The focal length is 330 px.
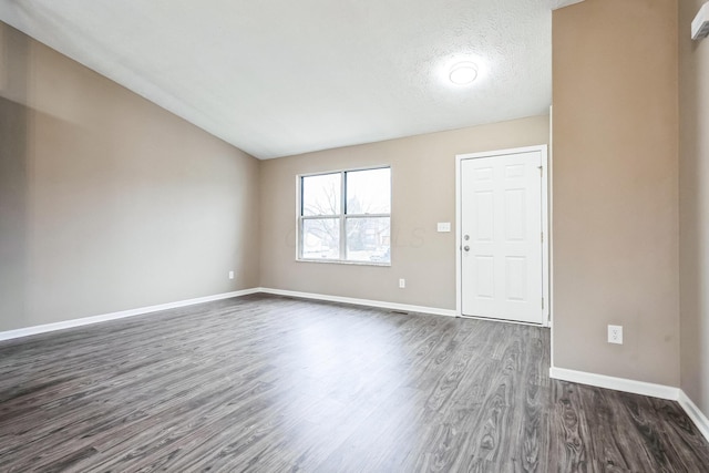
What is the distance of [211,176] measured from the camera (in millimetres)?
5141

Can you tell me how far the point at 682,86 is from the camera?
2020mm

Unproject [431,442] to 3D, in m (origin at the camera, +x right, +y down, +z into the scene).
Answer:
(0.37, 1.00, 1.59)

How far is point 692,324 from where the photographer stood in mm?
1851

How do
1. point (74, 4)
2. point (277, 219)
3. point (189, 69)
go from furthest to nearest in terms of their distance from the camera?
1. point (277, 219)
2. point (189, 69)
3. point (74, 4)

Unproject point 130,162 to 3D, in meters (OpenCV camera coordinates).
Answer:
(-2.86, -0.95, 4.18)

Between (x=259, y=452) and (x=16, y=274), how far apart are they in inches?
138

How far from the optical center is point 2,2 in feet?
9.75

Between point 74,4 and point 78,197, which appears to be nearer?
point 74,4

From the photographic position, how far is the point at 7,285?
127 inches

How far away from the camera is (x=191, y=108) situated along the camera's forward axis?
14.5ft

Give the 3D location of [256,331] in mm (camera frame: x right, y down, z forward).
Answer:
(-1045, 1016, 3488)

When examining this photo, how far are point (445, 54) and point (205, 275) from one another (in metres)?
4.40

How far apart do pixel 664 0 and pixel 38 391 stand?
15.7 ft

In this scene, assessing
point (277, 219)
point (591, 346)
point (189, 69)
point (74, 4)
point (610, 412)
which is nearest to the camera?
point (610, 412)

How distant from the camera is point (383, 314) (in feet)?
14.1

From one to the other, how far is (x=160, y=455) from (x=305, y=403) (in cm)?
76

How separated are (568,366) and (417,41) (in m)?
2.80

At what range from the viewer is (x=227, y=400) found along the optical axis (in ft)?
6.59

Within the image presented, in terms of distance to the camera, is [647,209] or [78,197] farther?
[78,197]

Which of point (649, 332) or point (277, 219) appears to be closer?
point (649, 332)

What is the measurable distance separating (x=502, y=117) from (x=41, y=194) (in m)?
5.15

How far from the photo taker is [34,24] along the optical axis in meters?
3.20
